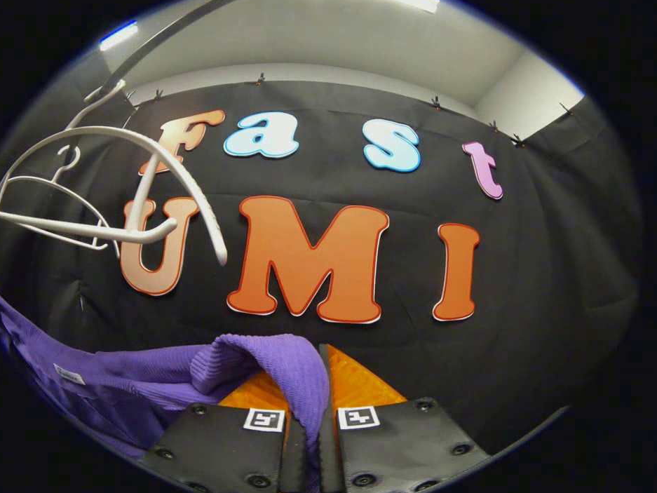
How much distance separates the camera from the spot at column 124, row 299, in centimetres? 46.9 centimetres.
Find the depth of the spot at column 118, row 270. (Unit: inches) 19.4 inches.
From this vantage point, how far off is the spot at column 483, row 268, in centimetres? 56.0 centimetres.
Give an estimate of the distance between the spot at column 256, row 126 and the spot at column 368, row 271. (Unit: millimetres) 641 millimetres.
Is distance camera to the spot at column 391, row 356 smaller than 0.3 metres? No.
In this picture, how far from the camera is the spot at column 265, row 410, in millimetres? 63 millimetres.
